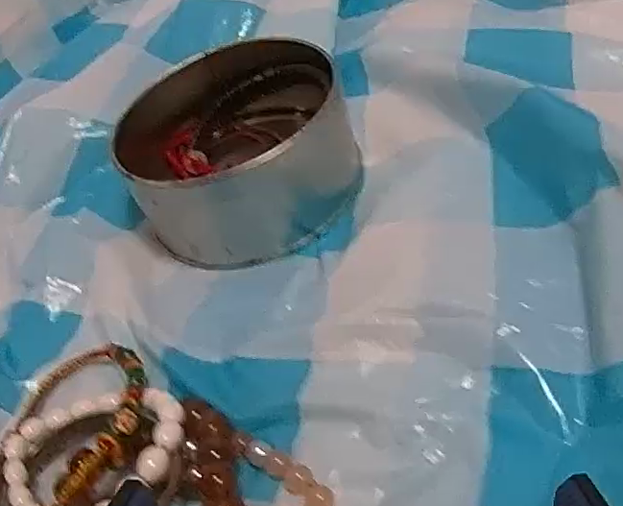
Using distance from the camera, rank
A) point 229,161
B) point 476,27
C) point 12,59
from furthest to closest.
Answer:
point 12,59, point 476,27, point 229,161

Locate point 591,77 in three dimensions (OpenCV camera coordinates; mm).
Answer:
(134, -90, 258)

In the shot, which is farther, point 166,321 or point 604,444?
point 166,321

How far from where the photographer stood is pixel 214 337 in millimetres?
206

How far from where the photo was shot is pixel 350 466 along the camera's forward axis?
155 millimetres

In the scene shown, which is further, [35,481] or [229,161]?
[229,161]

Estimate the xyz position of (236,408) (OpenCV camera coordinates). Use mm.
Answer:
(-24, 48, 180)

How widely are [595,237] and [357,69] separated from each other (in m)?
0.175

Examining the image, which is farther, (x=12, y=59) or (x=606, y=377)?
(x=12, y=59)

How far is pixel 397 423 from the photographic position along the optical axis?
0.161m

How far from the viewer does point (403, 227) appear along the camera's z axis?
0.209 meters

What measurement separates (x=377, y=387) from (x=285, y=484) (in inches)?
1.57

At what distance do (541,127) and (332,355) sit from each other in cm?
11.1

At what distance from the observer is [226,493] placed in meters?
0.141

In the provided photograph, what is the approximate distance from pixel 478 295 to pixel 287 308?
2.61 inches

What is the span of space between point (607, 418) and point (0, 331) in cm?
24.1

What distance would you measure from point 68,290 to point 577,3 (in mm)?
330

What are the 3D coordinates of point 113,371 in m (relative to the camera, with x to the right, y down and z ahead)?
(-0.072, 0.041, 0.201)

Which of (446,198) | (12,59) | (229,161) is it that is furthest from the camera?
(12,59)

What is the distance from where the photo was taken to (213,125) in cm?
28.5

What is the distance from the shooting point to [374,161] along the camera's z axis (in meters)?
0.251

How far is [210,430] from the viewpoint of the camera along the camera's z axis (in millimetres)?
163

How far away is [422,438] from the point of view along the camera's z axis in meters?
0.156
